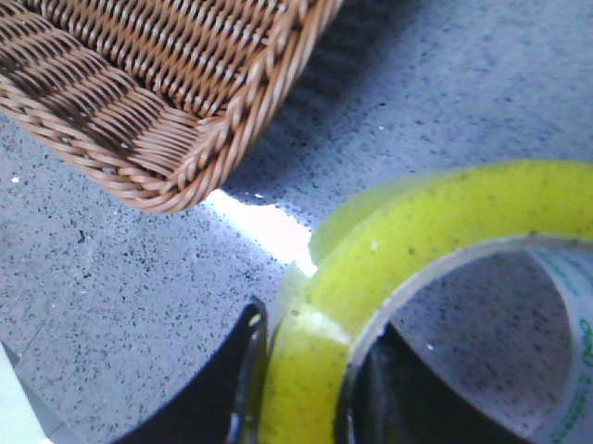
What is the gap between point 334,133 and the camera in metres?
0.234

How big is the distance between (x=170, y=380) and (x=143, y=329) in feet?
0.106

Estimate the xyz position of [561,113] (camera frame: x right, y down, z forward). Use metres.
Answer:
(0.120, -0.046, 0.211)

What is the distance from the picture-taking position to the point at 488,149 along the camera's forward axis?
0.713ft

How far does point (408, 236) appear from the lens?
0.273 feet

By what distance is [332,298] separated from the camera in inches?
3.38

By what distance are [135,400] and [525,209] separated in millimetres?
247

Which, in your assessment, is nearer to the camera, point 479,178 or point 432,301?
point 479,178

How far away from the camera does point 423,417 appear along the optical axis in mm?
68

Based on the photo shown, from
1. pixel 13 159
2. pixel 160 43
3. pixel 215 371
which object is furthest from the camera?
pixel 13 159

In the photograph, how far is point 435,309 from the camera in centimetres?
22.4

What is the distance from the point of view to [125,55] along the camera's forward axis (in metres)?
0.244

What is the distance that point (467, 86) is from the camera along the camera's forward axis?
0.220 meters

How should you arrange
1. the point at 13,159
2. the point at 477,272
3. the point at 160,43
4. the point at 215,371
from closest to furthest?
the point at 215,371
the point at 477,272
the point at 160,43
the point at 13,159

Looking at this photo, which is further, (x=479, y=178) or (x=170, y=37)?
(x=170, y=37)

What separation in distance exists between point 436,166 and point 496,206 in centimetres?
14.5

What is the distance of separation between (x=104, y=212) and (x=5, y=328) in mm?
100

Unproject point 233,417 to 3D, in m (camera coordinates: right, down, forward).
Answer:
(-0.012, 0.037, 0.081)

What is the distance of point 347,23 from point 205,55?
7.5cm

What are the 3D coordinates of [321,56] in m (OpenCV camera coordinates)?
(0.011, -0.081, 0.235)

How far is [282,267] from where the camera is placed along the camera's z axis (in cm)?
24.1

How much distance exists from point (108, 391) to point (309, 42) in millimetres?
224

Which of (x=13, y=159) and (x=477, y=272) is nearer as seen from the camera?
(x=477, y=272)
